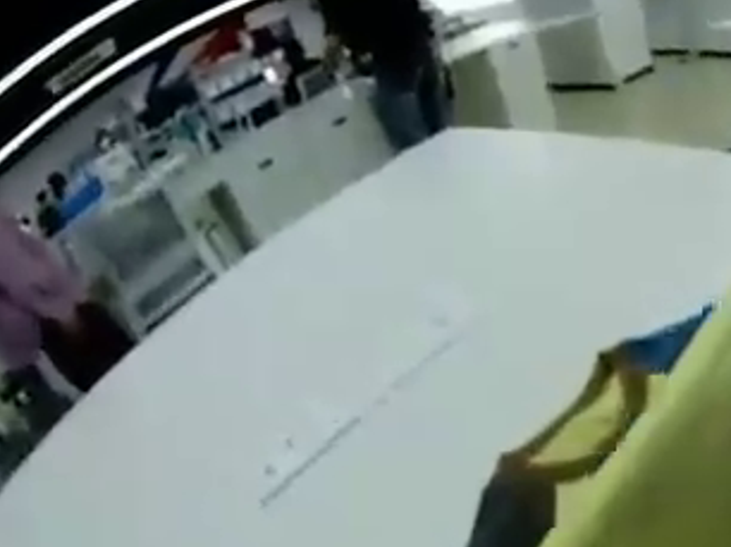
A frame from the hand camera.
What's the distance from my viewpoint to point (123, 259) (cm)? No need to be exact. Tell me briefly.
The camera depth at point (123, 259) is 206 centimetres.
What's the distance from my viewpoint to point (359, 108) (cm)? No need to be exact. Tell me briefly.
The camera depth at point (359, 108) is 242 centimetres.
What's the distance from my viewpoint to point (519, 309) (cm)? No need to be exact. Tell me briefly.
The camera depth at point (519, 309) is 47 centimetres.
What's the distance from my viewpoint to point (548, 490) (cm)? No need to be exact. Tell me briefly.
The camera depth at point (548, 490) is 29 centimetres.
What's the distance from my viewpoint to point (581, 39) (cm)? No need to be exact. Tell me briefly.
The camera depth at point (581, 39) is 361 centimetres.
